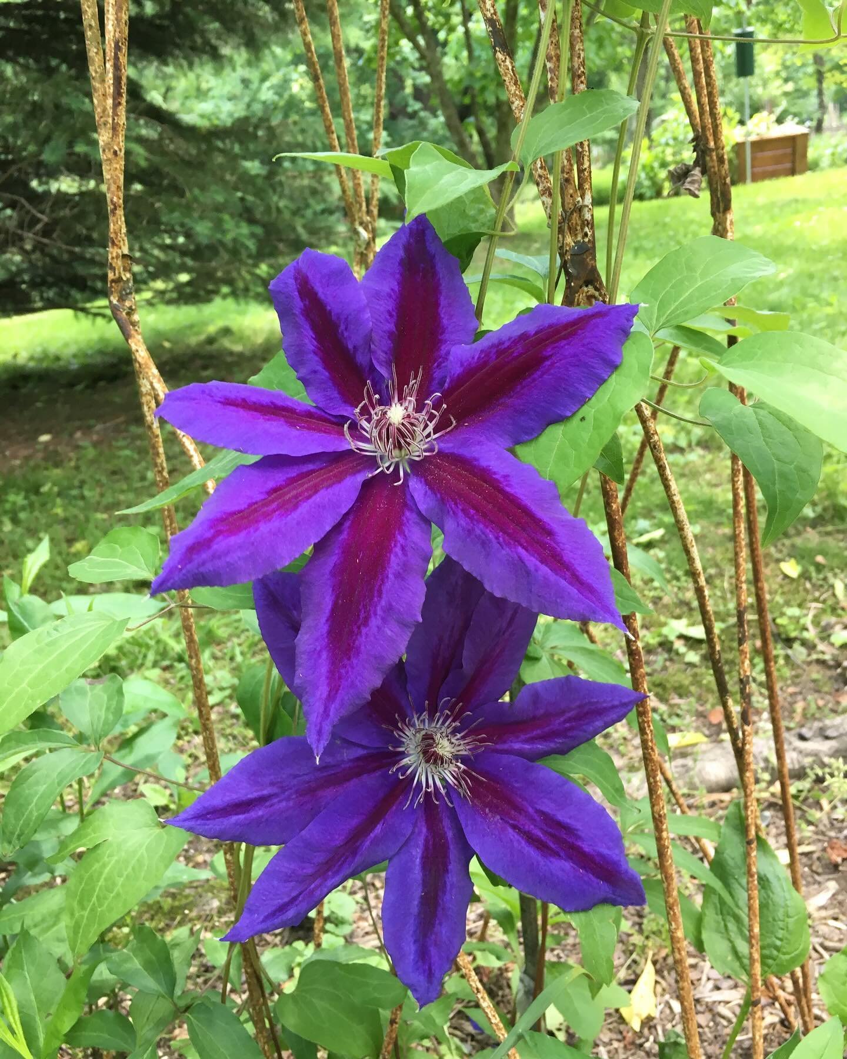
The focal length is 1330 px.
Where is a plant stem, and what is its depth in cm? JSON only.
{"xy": [623, 140], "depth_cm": 43.9}
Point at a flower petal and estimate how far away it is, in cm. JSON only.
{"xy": [360, 603], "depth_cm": 35.0}
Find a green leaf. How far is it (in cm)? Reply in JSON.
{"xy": [735, 908], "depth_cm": 56.7}
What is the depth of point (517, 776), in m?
0.392
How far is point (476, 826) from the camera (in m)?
0.394
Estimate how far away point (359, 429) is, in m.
0.378
